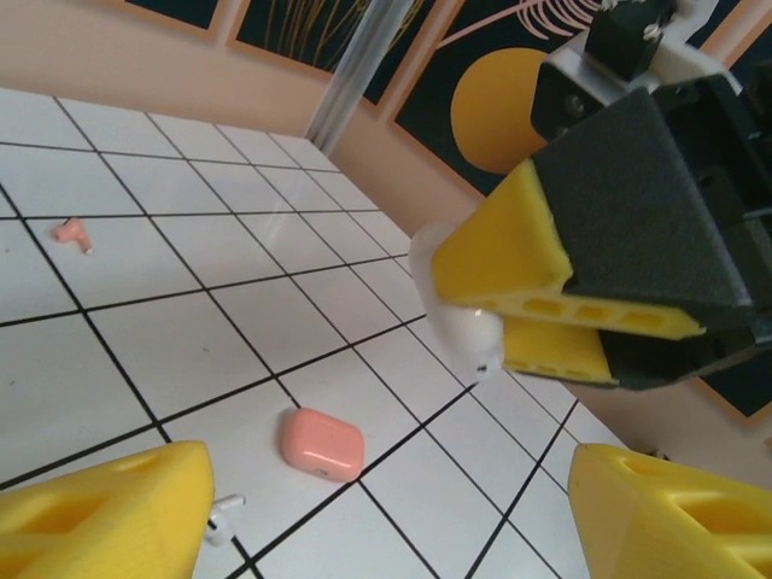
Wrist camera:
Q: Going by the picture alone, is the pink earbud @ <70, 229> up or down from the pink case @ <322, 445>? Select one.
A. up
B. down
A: A
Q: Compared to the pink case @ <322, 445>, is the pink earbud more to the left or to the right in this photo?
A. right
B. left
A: B
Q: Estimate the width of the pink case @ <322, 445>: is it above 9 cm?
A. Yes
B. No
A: B
